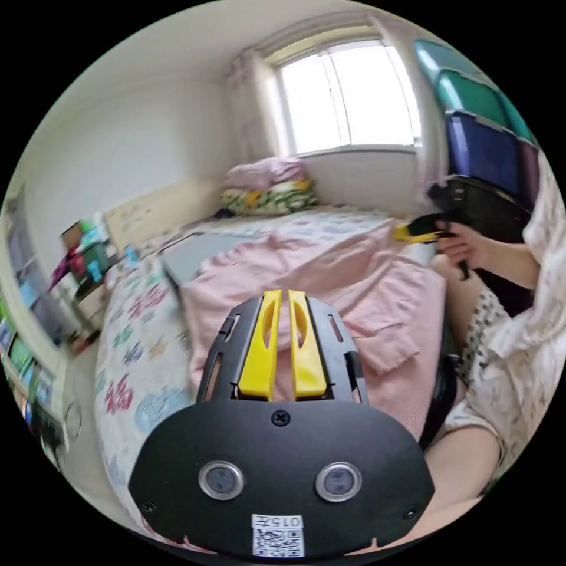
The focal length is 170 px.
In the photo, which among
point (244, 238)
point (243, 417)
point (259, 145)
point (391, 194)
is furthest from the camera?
point (259, 145)

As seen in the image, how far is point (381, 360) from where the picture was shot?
28.4 centimetres

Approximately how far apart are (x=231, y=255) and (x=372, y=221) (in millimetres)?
1169

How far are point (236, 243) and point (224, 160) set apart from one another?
231.3 cm

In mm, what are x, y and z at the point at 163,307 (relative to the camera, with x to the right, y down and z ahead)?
(-537, 81, 618)

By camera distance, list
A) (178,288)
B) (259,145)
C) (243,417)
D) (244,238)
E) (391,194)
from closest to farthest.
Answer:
(243,417) < (178,288) < (244,238) < (391,194) < (259,145)

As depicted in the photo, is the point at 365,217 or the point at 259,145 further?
the point at 259,145

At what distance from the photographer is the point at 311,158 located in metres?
1.666

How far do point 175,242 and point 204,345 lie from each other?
5.578 feet

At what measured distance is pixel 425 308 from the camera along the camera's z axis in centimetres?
37.2

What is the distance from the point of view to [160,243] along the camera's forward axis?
5.294ft

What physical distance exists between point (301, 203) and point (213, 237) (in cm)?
108.7

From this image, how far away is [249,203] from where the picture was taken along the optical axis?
5.950ft

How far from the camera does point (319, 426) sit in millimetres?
44

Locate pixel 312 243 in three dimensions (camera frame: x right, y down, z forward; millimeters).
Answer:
(139, -223, 792)

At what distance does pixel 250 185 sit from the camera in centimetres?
174.0

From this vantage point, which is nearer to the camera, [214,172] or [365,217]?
[365,217]

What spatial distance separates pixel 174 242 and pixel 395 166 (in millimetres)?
2510

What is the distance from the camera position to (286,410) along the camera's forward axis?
0.049 meters

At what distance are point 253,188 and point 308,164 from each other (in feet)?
2.538

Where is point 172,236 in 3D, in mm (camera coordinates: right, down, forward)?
(-1391, -656, 1717)

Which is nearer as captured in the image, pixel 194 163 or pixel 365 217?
pixel 365 217

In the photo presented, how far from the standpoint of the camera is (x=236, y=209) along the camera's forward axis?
80.33 inches
